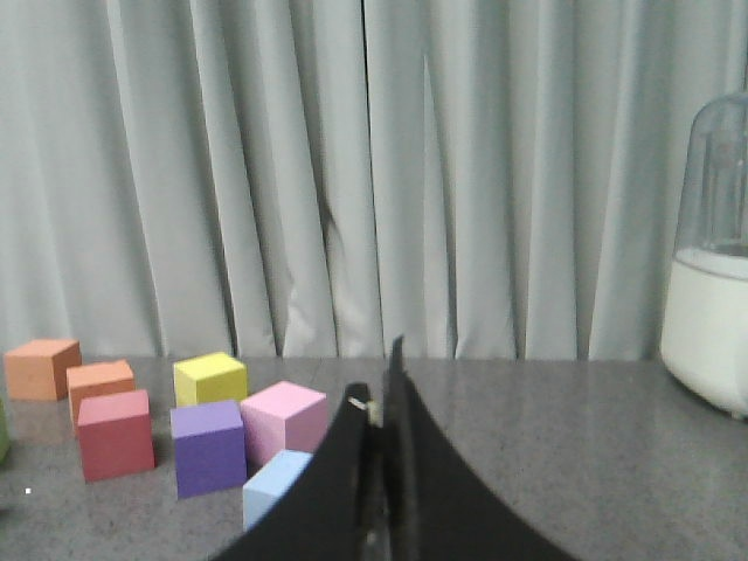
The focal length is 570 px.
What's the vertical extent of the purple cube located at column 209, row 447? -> approximately 61 mm
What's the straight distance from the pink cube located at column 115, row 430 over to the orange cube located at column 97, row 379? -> approximately 110 mm
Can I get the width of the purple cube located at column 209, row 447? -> approximately 58 mm
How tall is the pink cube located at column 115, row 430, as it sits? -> approximately 60 mm
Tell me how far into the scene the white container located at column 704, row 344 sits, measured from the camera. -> approximately 643 mm
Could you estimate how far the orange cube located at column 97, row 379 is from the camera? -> approximately 623 mm
